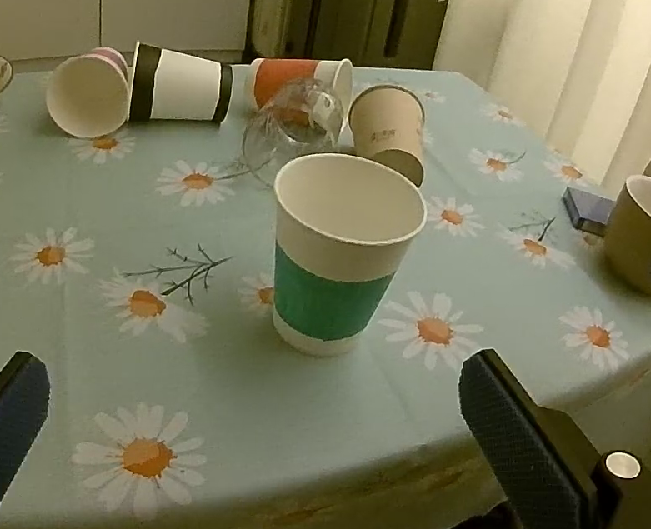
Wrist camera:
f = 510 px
Checking: how far is the surface at (34, 11) from my camera right now? Round it. Reply in plain English.
The camera is 129 centimeters from the surface at (34, 11).
Estimate the distance between the camera and the surface at (64, 344). Round it. Reply in plain English.
The depth is 25 centimeters.
What distance separates the surface at (286, 1) from the camera? Round it. Reply in plain English.
The camera is 140 centimeters from the surface at (286, 1).
Give me the difference in range between the surface at (450, 237) and the surface at (203, 407), the first being farther. Round it. Reply in plain English.
The surface at (450, 237) is farther by 15 centimeters.
Compute the norm of the vector from the surface at (286, 1) to the surface at (203, 407). Round it. Reply in plain English.
My estimate is 144 centimeters.
